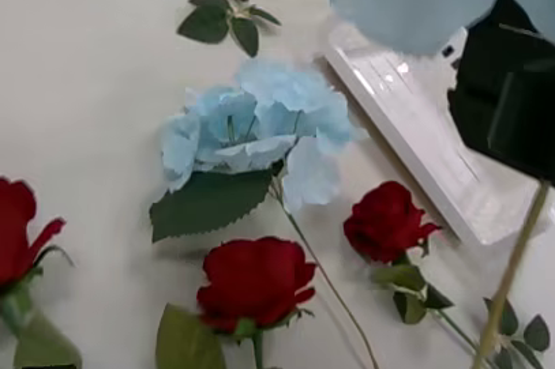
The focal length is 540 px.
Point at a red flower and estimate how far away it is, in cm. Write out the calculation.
Location: (269, 281)
Edges: (200, 288), (311, 279)
Size in the image = √((311 - 200)² + (288 - 279)²) = 111 px
True size ≈ 7.8 cm
Distance = focal length × true size / size in the image = 540 × 7.8 / 111 = 37.9 cm
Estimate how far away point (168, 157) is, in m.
0.429
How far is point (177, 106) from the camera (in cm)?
48.8
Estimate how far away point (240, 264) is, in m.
0.362
